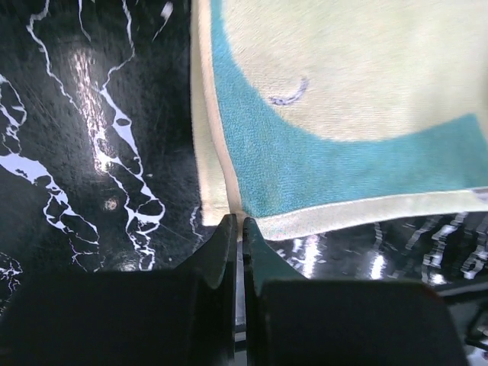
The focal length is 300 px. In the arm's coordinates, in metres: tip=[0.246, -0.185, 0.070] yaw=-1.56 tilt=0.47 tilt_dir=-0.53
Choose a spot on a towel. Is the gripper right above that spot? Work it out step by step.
Towel: at (339, 113)
Where the gripper would land: (219, 172)
Error right in the picture ≈ 0.080 m
Error up in the picture ≈ 0.038 m
Picture right, in the arm's axes = (cos(yaw), sin(yaw)) = (cos(-1.56), sin(-1.56)) = (0.011, -1.000)
Picture up, in the arm's axes = (-sin(yaw), cos(yaw)) = (1.000, 0.011)
Move = error right × picture right + error up × picture up = 0.080 × (0.011, -1.000) + 0.038 × (1.000, 0.011) = (0.039, -0.080) m
New position = tip + move = (0.246, -0.185) + (0.039, -0.080) = (0.285, -0.265) m
Length of the move = √(0.039² + (-0.080)²) = 0.089 m
Lined up (within 0.02 m)? 0.089 ≥ 0.02, so no
